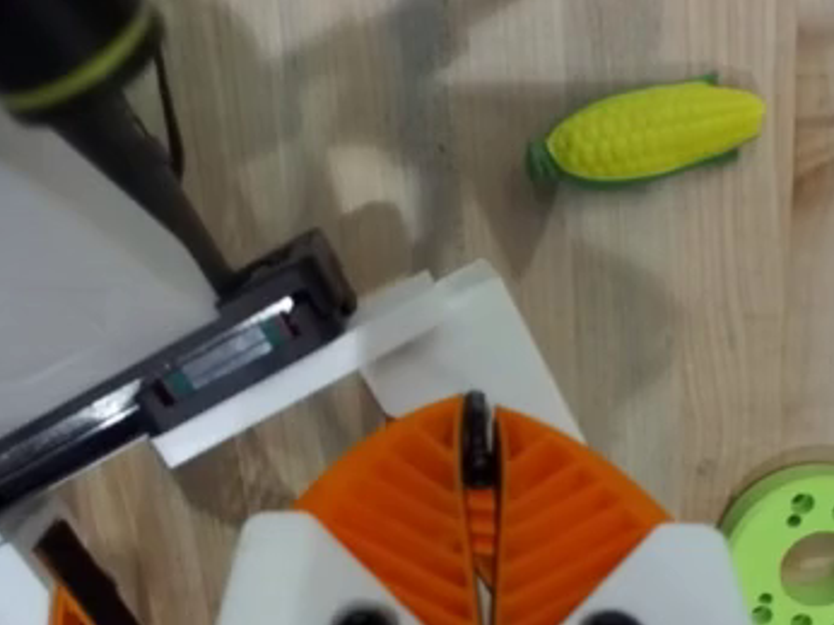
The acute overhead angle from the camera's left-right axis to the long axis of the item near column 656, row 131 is 16 degrees.
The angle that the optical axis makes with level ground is 77 degrees.
